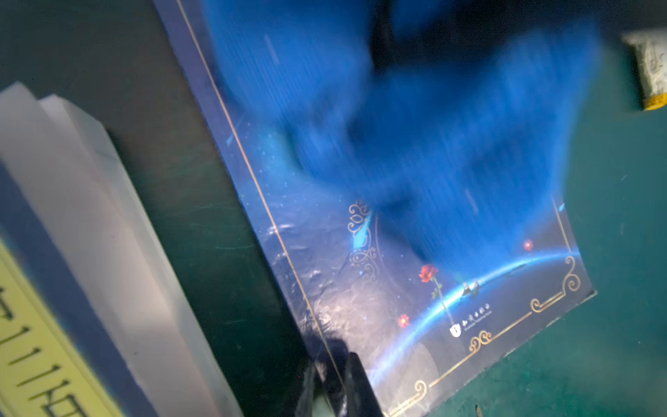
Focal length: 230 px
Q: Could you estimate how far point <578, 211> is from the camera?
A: roughly 5.4 inches
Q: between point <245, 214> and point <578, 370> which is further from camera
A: point <578, 370>
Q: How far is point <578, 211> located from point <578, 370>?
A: roughly 3.5 inches
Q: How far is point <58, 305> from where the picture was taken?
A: roughly 2.7 inches
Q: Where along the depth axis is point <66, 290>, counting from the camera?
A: roughly 2.8 inches
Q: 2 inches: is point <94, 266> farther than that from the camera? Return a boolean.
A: true
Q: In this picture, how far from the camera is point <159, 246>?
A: roughly 3.2 inches
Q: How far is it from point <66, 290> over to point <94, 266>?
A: roughly 0.4 inches
